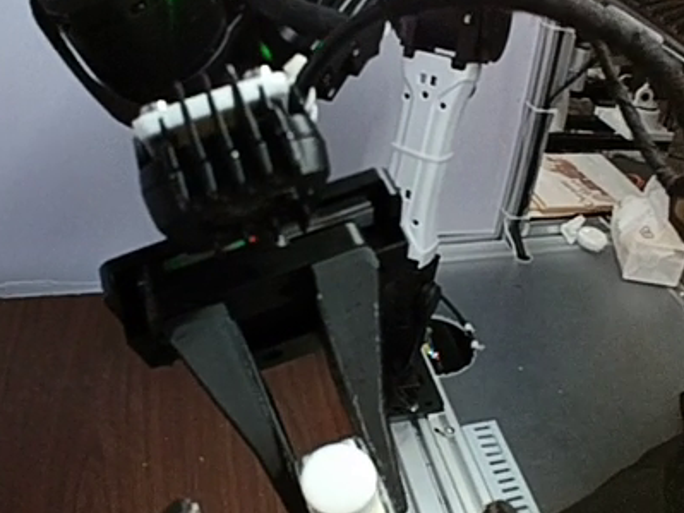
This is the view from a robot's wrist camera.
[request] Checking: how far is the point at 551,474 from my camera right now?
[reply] 51.8 centimetres
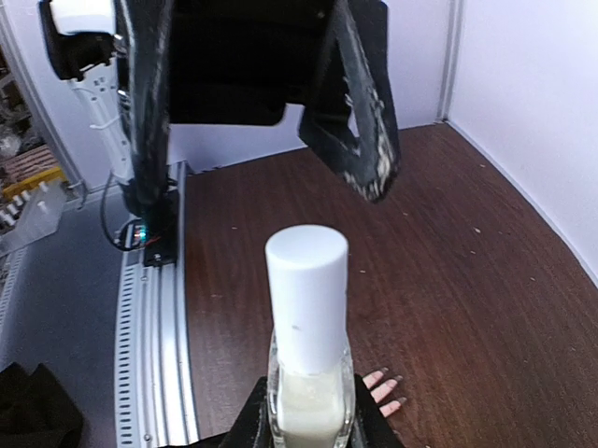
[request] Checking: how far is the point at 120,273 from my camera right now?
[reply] 51.7 centimetres
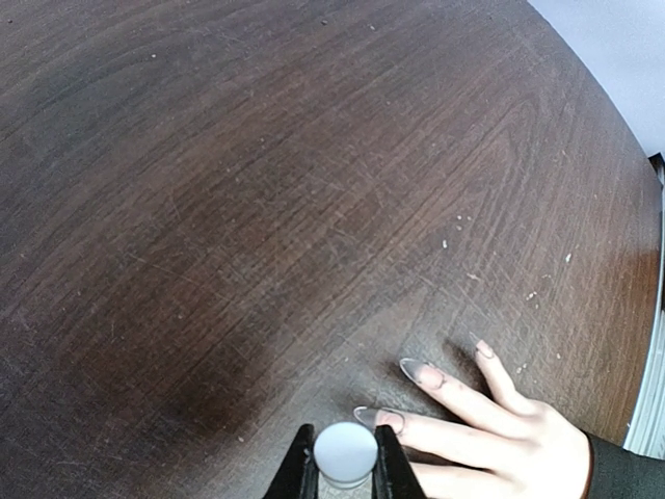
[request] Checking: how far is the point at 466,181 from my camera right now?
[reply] 20.4 centimetres
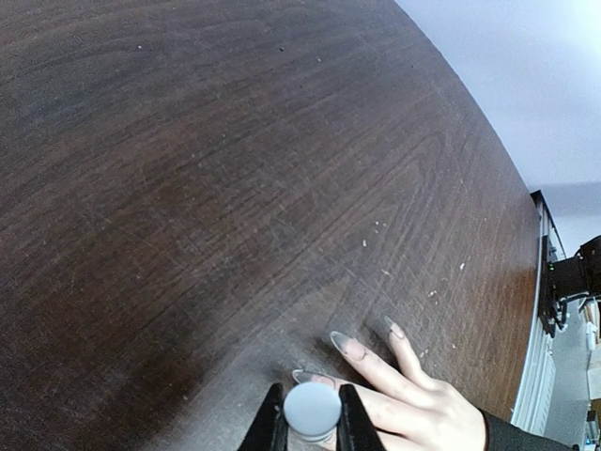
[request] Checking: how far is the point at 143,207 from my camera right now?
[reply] 13.2 centimetres
